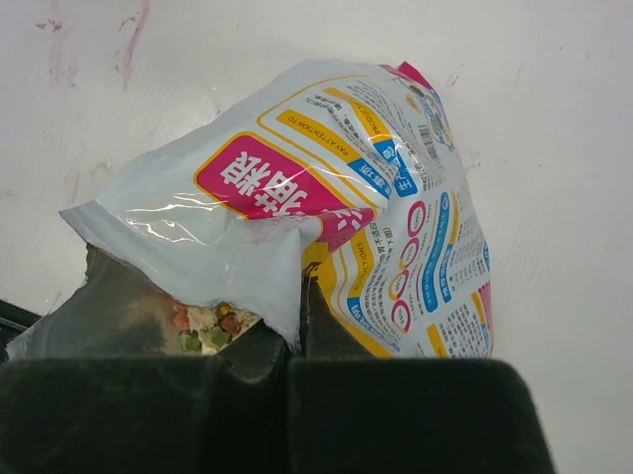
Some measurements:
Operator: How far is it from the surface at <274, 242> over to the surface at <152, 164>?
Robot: 6.1 centimetres.
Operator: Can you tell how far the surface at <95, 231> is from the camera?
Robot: 13.9 centimetres.
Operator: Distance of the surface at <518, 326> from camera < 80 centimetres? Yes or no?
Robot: Yes.
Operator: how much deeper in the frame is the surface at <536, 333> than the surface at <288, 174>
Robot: 25.2 centimetres.
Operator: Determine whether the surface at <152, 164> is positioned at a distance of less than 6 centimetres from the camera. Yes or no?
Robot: No.
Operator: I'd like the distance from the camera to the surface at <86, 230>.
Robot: 14.0 centimetres.
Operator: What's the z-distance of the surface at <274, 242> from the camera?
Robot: 12.6 centimetres.
